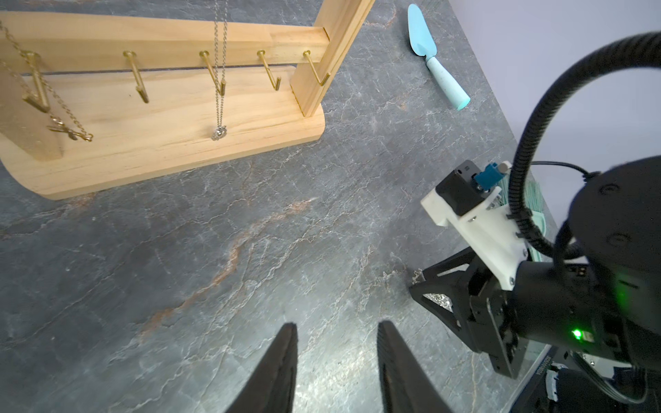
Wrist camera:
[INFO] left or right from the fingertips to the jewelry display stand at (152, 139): Left
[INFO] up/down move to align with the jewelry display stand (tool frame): 1.8 inches up
